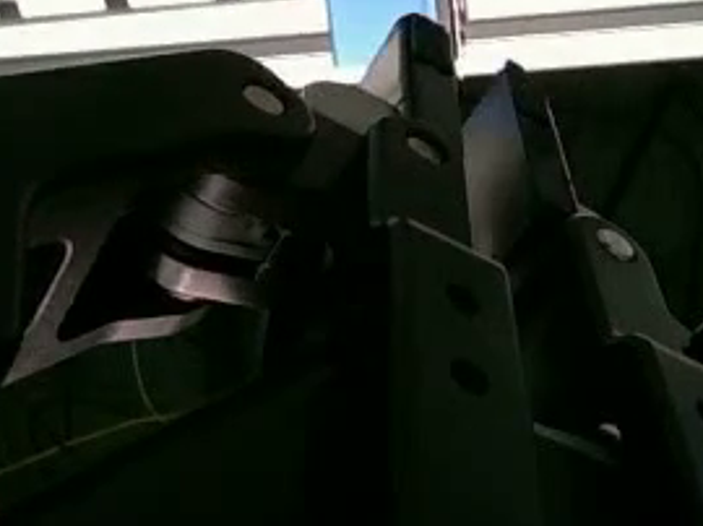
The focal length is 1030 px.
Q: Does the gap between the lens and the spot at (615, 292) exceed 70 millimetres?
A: Yes
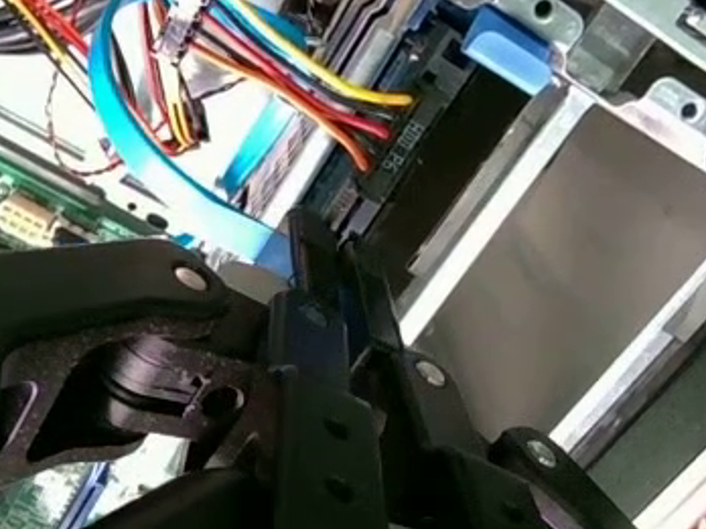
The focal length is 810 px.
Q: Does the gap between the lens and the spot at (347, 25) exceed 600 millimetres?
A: No
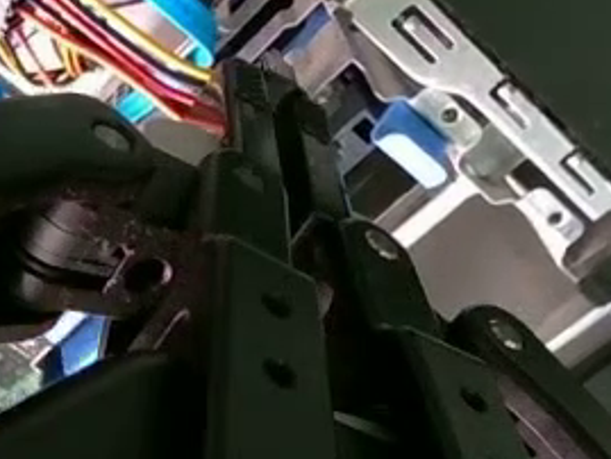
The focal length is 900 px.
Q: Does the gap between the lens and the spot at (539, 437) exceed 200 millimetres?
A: No
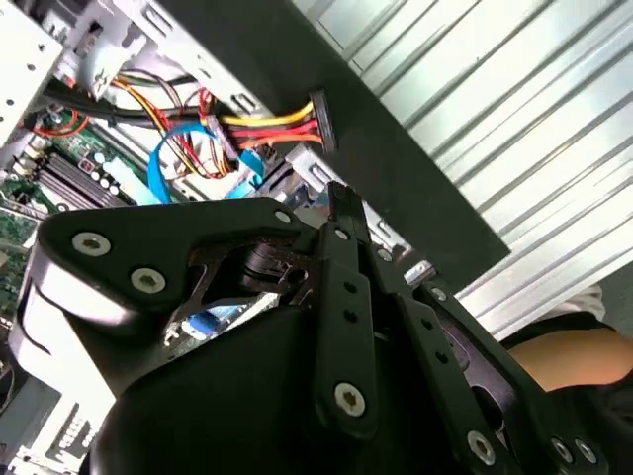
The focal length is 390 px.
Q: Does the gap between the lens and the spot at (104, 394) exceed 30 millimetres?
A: Yes
